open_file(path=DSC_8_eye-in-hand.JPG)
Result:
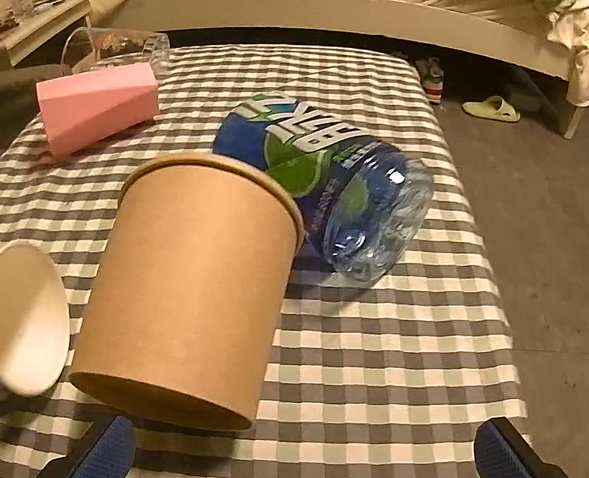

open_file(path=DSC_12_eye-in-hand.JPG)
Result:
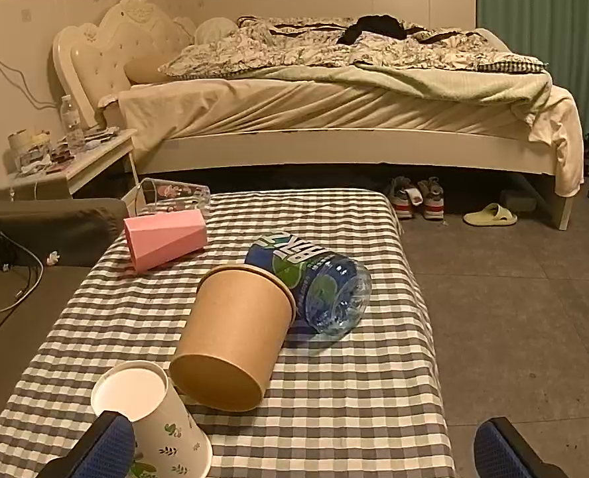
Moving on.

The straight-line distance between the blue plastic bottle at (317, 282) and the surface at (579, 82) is 3368 mm.
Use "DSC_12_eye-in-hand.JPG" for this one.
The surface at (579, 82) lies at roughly 2496 mm from the camera.
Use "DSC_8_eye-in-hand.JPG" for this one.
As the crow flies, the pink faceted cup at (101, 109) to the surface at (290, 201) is 205 mm.
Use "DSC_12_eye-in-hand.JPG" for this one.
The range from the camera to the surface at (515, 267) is 1306 mm.
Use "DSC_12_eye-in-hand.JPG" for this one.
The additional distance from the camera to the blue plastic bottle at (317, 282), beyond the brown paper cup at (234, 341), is 69 mm.
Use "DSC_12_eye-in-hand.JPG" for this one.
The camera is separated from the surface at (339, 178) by 1689 mm.
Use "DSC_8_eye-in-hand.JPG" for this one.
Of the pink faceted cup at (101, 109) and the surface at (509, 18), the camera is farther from the surface at (509, 18).
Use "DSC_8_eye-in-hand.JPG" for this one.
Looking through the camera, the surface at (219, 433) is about 162 mm away.
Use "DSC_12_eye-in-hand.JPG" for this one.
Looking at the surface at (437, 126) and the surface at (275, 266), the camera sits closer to the surface at (275, 266).
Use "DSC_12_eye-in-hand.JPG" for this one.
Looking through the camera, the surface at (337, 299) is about 348 mm away.
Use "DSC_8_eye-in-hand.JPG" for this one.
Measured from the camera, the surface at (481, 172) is 1148 mm away.
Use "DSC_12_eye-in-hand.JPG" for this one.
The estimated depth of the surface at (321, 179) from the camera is 1691 mm.
